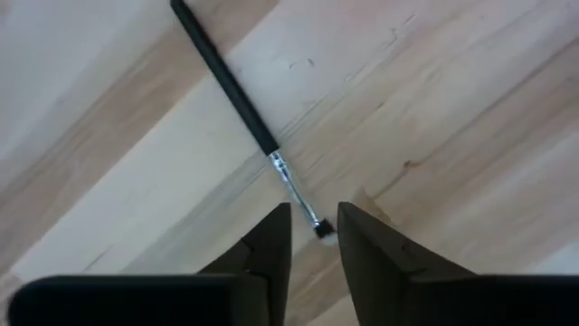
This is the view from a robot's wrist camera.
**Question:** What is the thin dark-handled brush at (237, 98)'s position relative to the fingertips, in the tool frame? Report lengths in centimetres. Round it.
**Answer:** 4 cm to the left, 4 cm up, 4 cm forward

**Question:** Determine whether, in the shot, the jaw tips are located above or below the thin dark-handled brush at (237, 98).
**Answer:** below

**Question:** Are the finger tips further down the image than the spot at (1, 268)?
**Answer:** no

